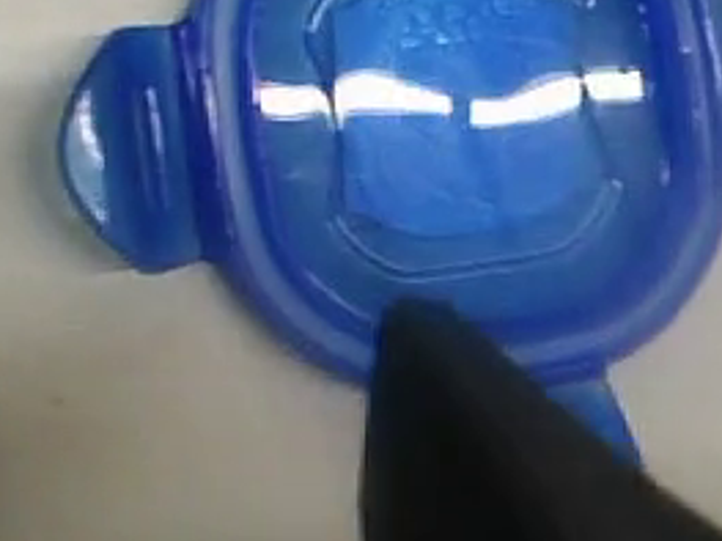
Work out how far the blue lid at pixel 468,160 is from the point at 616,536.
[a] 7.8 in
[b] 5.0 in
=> [b]
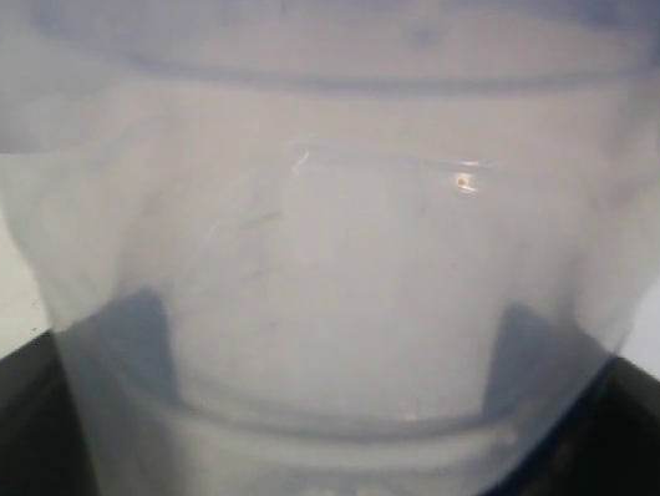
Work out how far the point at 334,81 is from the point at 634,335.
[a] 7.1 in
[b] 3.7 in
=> [a]
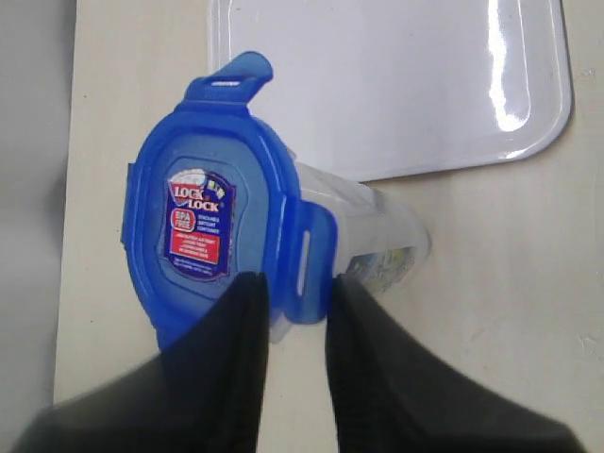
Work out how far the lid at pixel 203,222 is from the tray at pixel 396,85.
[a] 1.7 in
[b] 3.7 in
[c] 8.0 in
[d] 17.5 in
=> [c]
